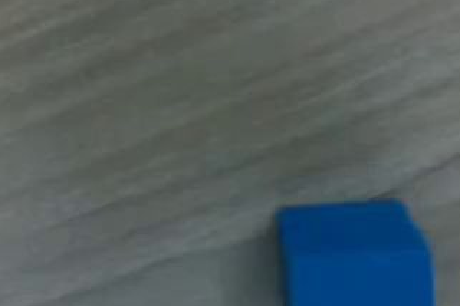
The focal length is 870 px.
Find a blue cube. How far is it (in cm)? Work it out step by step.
Position in the image: (357, 289)
Endpoints: (284, 296), (433, 285)
Apparent size = √((433 − 284)² + (296 − 285)²) = 149 px
True size ≈ 2.6 cm
Distance = focal length × true size ÷ apparent size = 870 × 2.6 ÷ 149 = 15.2 cm
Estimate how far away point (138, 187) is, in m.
0.183
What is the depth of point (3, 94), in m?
0.180
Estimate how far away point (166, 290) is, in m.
0.188
